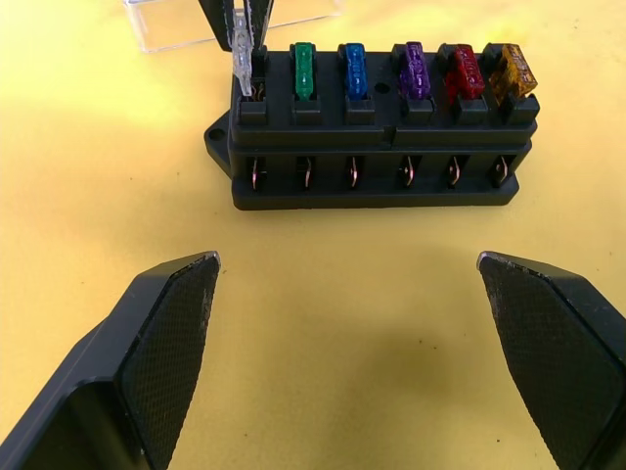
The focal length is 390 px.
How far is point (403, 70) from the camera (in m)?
0.118
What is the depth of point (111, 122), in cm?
14.3
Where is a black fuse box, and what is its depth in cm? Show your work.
Location: (381, 151)
Edge pixels: (208, 129), (535, 123)
Size in the image = √((535 − 208)² + (129 − 123)²) = 327 px
Physical size ≈ 10.5 cm
Depth = focal length × physical size ÷ size in the image = 390 × 10.5 ÷ 327 = 12.5 cm
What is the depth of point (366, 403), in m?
0.098
